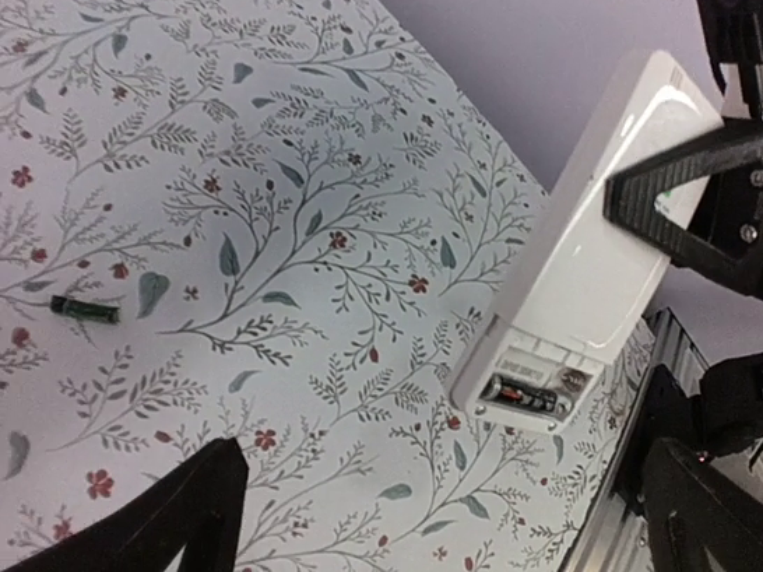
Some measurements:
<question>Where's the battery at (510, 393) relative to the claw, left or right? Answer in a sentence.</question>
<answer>With respect to the fingers, the battery at (510, 393) is located on the right.</answer>
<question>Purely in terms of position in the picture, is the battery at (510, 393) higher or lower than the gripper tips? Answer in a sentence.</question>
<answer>In the picture, the battery at (510, 393) appears higher than the gripper tips.</answer>
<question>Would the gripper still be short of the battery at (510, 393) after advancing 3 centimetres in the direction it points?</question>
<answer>yes</answer>
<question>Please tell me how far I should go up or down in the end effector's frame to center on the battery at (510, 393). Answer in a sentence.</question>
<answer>The TCP, moving up or down in the end effector's frame to center on the battery at (510, 393), needs to go 2.5 centimetres down.</answer>
